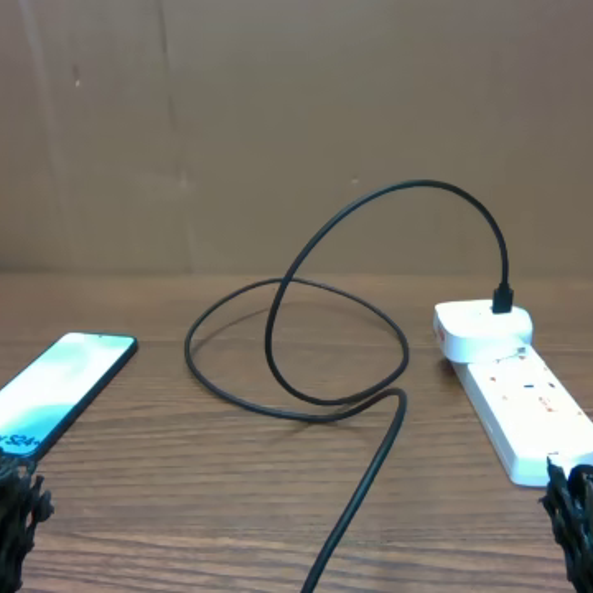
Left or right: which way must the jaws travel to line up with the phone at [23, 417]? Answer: left
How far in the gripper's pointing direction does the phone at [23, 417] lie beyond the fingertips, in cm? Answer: about 24.5 cm
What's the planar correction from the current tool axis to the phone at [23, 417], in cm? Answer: left 20.8 cm; down 17.4 cm
